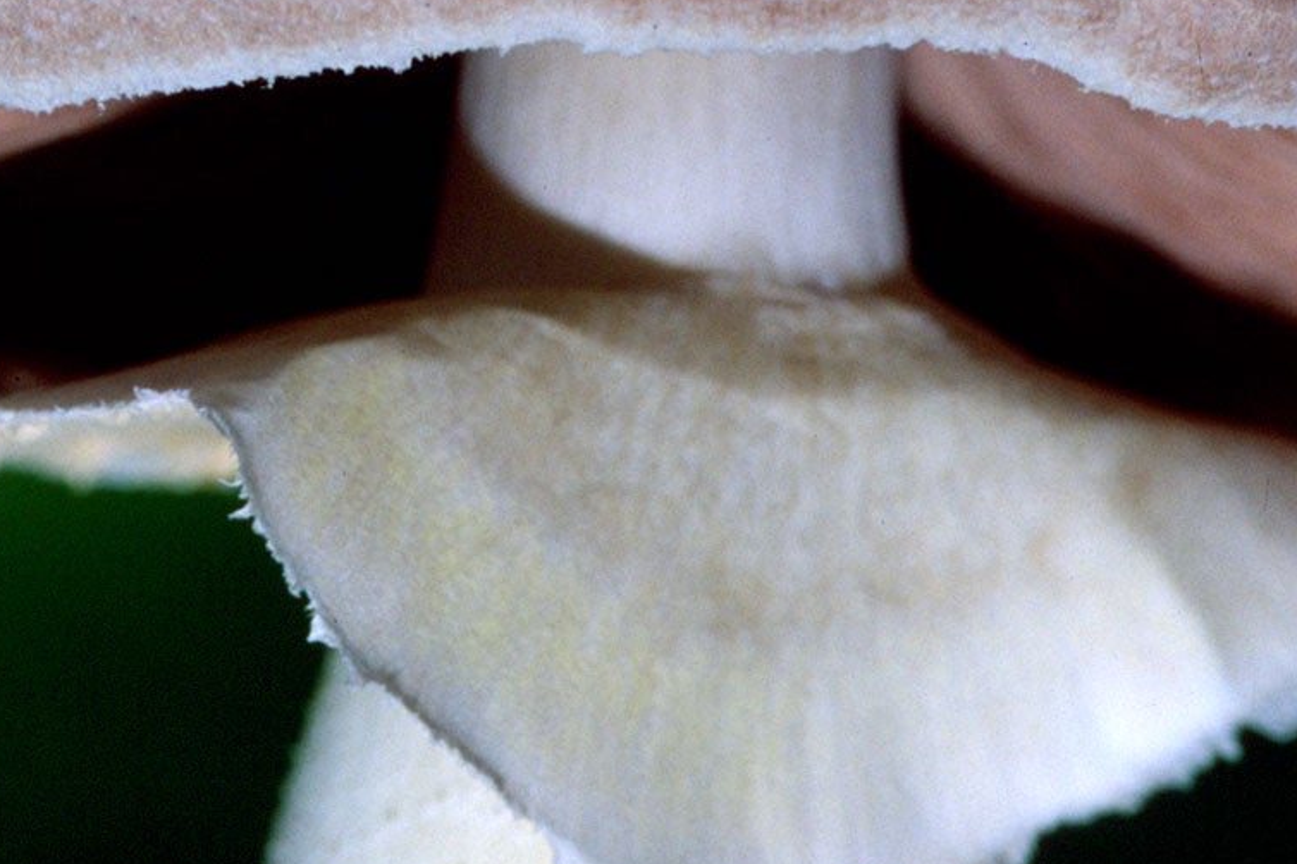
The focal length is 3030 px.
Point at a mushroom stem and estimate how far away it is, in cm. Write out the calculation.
Pixel: (688, 162)
Edges: (468, 148), (900, 169)
Apparent size = sqrt((900 - 468)**2 + (169 - 148)**2) = 433 px
True size ~ 2.2 cm
Depth = focal length * true size / apparent size = 3030 * 2.2 / 433 = 15.4 cm
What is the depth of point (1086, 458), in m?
0.141
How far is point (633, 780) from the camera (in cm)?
13.1
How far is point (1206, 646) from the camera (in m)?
0.138
